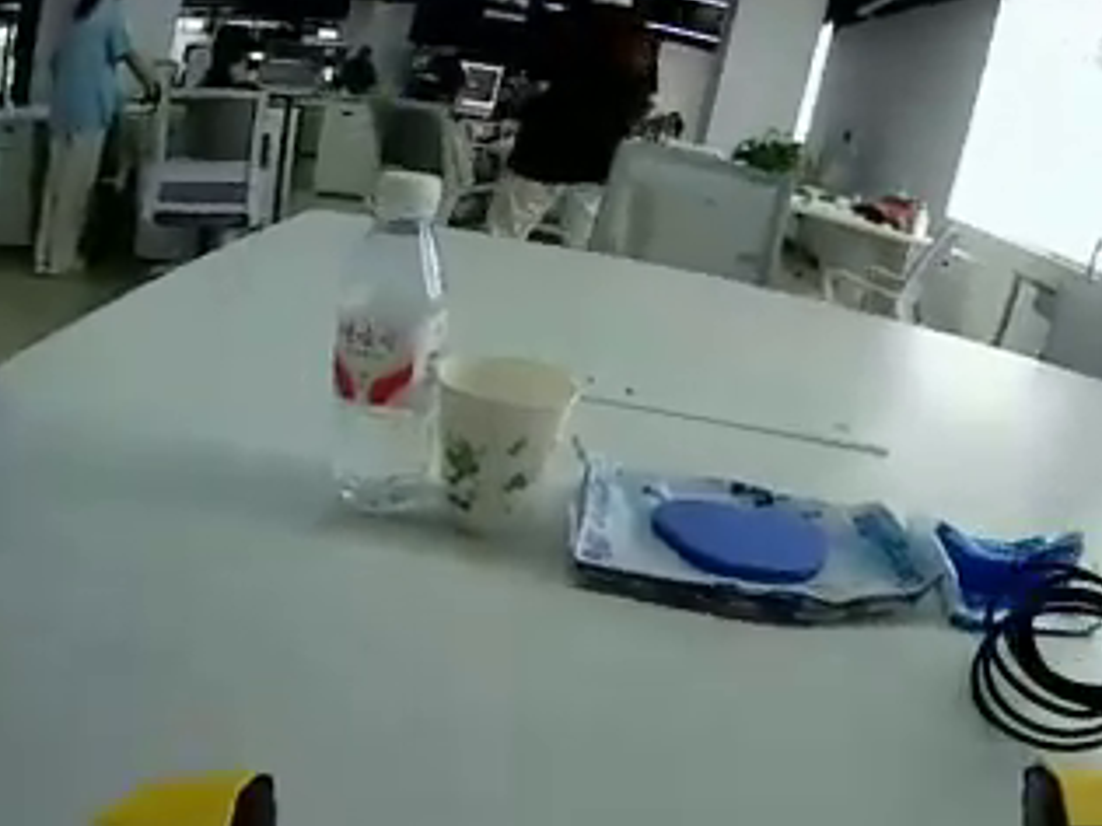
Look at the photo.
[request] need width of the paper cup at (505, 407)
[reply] Close to 5.9 cm.
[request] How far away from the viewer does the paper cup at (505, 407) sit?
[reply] It's about 35.1 cm away.
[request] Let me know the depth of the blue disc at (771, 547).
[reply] It's roughly 41.8 cm from the lens.
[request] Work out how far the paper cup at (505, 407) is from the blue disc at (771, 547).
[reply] Estimated: 17.3 cm.
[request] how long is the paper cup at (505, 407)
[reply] Looks like 9.0 cm.
